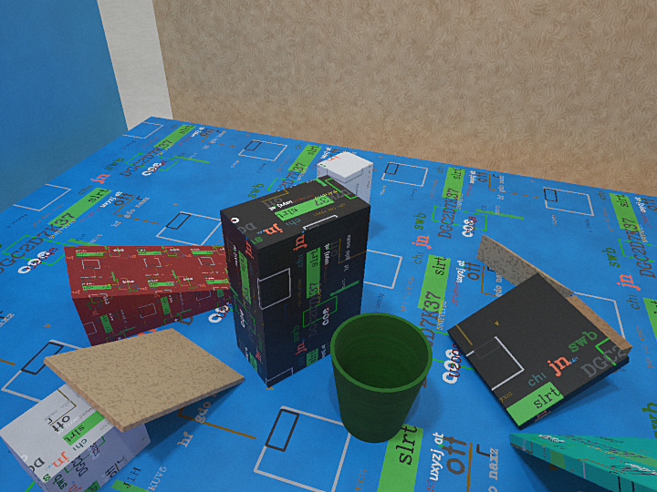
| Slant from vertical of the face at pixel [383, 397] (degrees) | 8° |
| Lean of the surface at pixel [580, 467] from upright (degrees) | 0° |
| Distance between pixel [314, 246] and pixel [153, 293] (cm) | 18.2 centimetres |
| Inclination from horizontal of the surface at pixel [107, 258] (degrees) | 18° |
